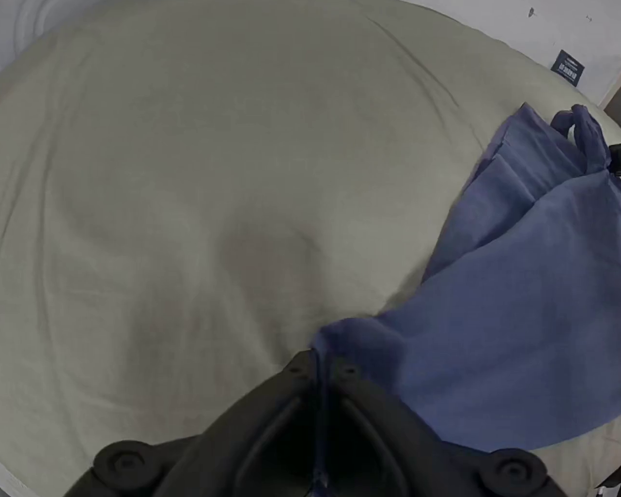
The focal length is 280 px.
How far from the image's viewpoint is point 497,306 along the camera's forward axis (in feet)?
0.485

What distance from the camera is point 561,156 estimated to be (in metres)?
0.226

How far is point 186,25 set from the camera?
270 mm

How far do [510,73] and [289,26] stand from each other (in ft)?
1.478

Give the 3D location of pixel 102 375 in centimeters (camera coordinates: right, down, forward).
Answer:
(-9.7, 6.0, 9.6)

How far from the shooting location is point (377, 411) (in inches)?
2.66

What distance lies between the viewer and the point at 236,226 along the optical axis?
14.0 centimetres

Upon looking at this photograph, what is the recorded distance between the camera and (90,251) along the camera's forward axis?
12.1cm

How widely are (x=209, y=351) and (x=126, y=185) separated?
0.112 metres

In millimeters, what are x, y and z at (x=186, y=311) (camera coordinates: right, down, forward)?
(-57, 29, 117)

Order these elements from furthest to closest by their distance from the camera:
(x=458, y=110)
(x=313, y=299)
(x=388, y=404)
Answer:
1. (x=458, y=110)
2. (x=313, y=299)
3. (x=388, y=404)

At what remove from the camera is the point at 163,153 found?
0.157 meters

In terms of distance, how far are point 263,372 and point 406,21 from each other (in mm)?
644

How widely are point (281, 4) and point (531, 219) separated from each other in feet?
1.635

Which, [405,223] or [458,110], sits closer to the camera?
[405,223]

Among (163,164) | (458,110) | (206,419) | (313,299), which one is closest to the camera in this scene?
(206,419)

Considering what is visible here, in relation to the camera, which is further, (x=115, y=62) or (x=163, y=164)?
(x=115, y=62)

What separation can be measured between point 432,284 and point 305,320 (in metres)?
0.077

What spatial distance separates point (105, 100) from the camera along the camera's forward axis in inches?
7.06

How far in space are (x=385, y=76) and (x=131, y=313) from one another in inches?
11.51

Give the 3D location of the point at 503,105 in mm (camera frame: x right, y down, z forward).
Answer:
(251, -187, 268)

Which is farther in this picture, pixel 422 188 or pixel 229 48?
pixel 229 48

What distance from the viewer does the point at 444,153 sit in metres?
0.191
